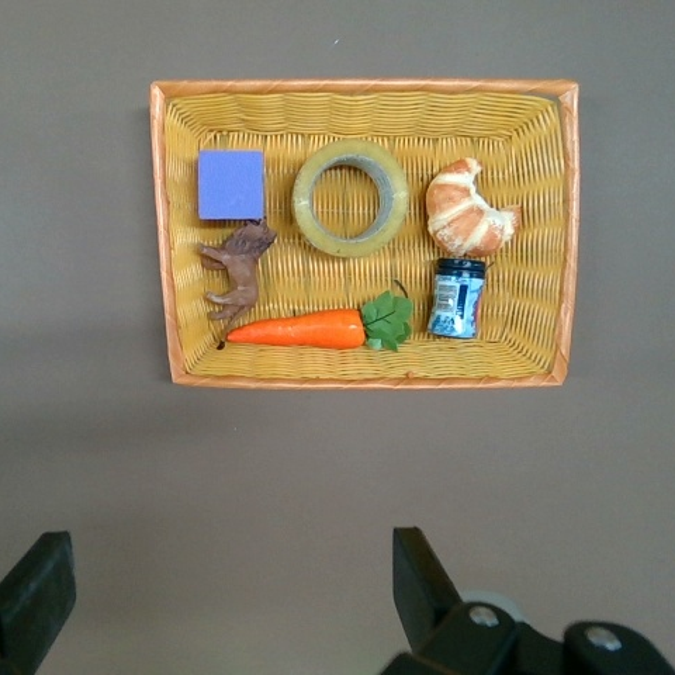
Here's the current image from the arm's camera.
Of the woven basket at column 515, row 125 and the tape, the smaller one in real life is the tape.
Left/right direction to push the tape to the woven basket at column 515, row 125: right.
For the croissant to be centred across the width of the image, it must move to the left.
